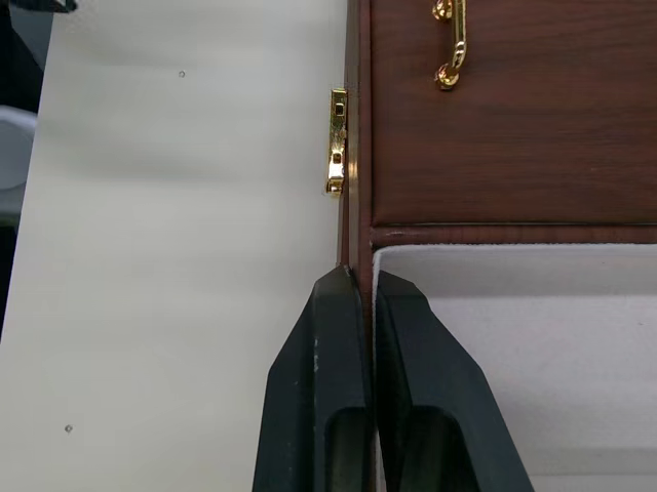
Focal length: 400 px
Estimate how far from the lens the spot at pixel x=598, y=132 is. Depth: 0.091 meters.
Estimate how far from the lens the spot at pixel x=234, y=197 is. Depth: 0.187 meters.
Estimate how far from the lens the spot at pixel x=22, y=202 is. Depth: 0.186 meters.
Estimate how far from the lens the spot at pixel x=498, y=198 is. Depth: 0.088 meters.
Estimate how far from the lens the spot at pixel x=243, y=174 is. Depth: 0.188 meters.
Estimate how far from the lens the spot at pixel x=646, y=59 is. Depth: 0.095 meters.
